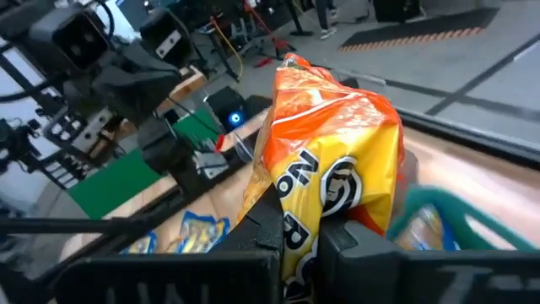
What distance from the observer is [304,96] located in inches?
4.28

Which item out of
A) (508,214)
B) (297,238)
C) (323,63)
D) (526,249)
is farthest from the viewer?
(323,63)

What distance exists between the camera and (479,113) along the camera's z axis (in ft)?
5.106

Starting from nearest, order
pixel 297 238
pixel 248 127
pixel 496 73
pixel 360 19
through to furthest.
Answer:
pixel 297 238
pixel 248 127
pixel 496 73
pixel 360 19

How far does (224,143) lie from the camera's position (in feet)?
2.419

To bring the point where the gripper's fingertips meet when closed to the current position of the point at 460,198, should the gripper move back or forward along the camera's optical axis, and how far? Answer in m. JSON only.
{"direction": "forward", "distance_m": 0.142}

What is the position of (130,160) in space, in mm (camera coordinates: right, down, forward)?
(-754, 46, 1499)

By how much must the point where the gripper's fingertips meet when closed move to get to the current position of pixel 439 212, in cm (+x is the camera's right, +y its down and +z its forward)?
(14.9, 3.8, 15.1)

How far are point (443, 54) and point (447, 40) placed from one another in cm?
25.6

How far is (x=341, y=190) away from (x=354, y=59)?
3086 millimetres

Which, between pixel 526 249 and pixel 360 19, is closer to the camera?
pixel 526 249

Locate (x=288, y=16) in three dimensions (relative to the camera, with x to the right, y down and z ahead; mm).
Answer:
(301, -2251, 4609)

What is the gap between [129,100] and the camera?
10.54 inches

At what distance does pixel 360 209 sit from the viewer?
0.283ft

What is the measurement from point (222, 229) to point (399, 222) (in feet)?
0.853

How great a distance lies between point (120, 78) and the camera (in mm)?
258

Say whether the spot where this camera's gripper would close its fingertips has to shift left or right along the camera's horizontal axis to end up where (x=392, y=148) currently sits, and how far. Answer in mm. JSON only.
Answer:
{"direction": "right", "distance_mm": 28}

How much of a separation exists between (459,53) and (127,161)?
2.430m

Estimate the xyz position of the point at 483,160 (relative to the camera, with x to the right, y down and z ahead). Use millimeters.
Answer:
(272, 11, 353)

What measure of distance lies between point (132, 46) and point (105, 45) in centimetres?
2.9

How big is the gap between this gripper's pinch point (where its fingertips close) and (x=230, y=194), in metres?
0.444

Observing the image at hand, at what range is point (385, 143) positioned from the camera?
8.8 centimetres

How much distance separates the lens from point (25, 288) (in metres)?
0.501

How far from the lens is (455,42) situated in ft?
7.396

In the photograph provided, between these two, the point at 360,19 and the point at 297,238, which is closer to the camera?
the point at 297,238

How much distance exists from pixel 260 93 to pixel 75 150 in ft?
10.516
